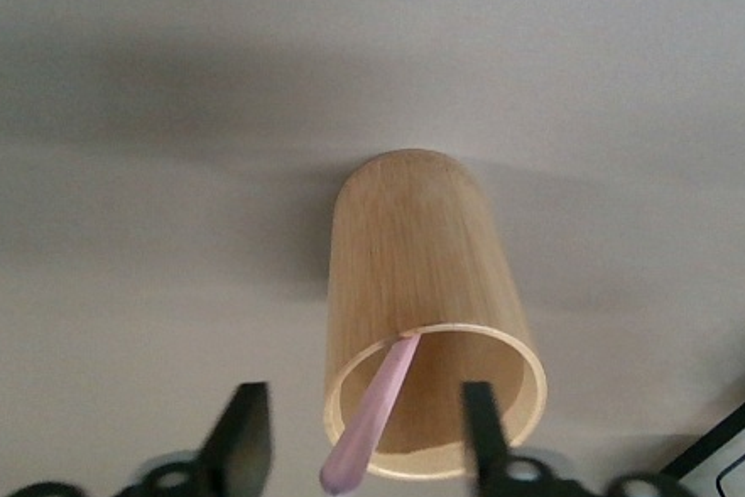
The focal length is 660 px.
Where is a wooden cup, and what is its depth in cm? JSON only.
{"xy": [418, 264], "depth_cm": 24.5}
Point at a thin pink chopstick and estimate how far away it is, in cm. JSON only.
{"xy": [343, 470], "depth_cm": 13.9}
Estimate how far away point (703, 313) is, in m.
0.39
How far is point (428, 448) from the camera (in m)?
0.26
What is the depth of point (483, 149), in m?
0.33
